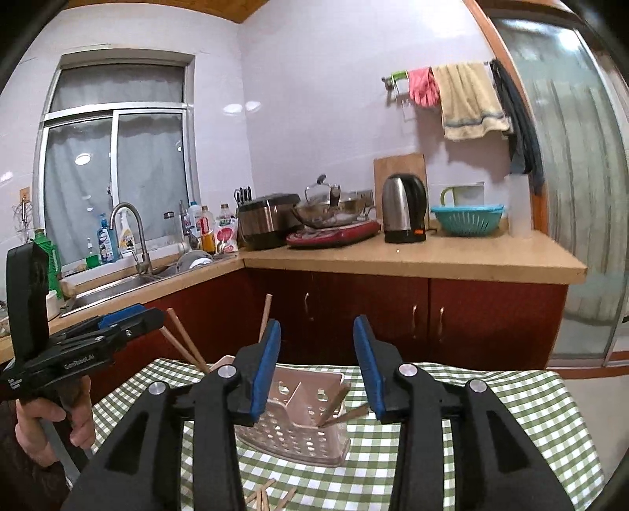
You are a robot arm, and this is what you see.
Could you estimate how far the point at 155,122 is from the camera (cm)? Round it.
120 cm
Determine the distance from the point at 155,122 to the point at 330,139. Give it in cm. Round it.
126 cm
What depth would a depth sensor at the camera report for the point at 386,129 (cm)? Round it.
100 cm
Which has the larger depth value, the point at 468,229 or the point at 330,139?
the point at 330,139
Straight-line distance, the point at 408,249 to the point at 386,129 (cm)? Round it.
70 cm
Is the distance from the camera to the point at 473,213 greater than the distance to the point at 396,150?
no
